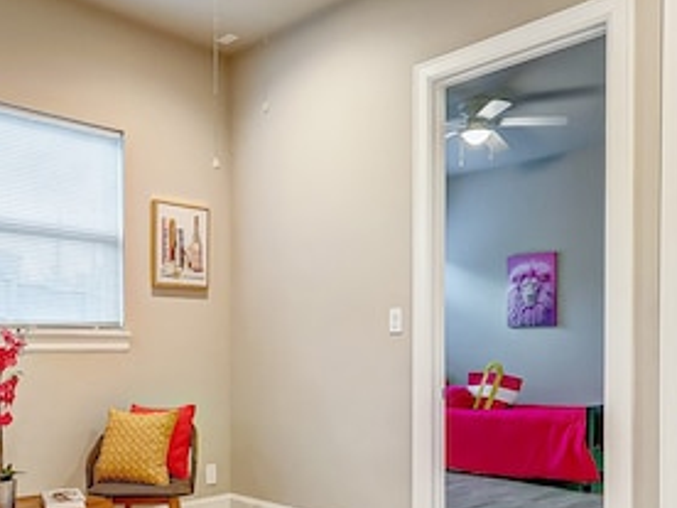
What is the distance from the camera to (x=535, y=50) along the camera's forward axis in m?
3.17

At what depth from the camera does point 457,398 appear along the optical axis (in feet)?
21.4

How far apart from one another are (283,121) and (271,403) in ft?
5.40

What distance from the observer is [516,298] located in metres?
7.76

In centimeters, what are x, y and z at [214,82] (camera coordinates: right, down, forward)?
(-79, -103, 441)

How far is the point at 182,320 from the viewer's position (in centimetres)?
407

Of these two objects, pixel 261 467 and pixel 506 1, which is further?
pixel 261 467

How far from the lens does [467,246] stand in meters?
8.31

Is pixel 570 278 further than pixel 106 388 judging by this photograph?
Yes

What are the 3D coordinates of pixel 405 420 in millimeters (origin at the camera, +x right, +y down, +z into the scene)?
(323, 834, 3368)

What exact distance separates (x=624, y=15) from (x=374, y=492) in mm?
2342

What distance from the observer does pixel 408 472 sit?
10.9 ft

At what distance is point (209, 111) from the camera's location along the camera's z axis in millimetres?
4385

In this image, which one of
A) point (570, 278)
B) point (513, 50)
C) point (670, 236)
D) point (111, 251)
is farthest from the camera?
point (570, 278)

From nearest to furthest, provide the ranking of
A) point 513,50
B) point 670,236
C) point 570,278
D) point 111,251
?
point 670,236
point 513,50
point 111,251
point 570,278

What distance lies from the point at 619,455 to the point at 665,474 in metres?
0.18

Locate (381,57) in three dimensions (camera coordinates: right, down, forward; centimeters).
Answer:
(19, -96, 373)

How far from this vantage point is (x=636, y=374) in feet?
8.79

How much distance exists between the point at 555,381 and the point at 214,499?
451cm

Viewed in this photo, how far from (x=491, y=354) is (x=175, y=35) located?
5.13 meters

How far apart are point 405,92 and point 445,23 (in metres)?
0.34

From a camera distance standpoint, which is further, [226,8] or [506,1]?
[226,8]

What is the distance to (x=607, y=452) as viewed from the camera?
275 cm
